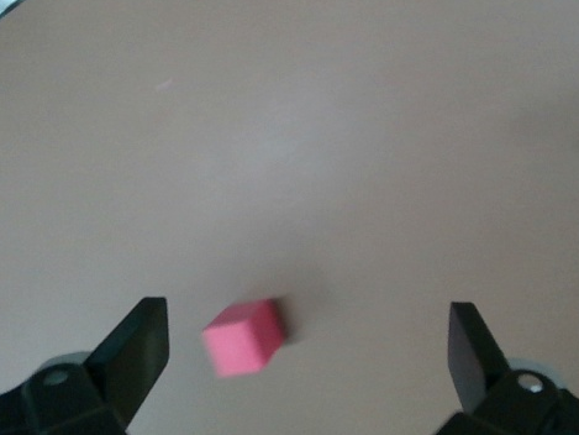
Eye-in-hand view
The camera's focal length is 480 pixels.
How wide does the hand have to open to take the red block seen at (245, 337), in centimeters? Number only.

9.9

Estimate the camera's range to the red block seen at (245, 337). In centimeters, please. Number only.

53.2

